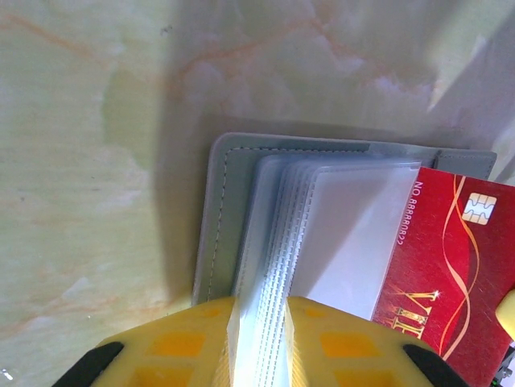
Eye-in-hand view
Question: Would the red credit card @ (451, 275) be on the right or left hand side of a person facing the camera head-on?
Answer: left

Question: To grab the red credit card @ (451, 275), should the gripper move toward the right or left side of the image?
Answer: right

